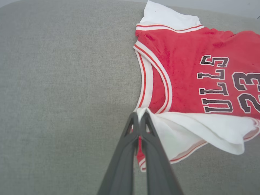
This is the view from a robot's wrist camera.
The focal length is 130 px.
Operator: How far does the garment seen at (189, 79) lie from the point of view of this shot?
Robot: 24.7 centimetres
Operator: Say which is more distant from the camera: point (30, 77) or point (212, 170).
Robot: Point (30, 77)
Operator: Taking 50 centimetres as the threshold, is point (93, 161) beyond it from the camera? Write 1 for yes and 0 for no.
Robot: 0
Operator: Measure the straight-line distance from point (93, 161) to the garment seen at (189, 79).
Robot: 22.1 centimetres
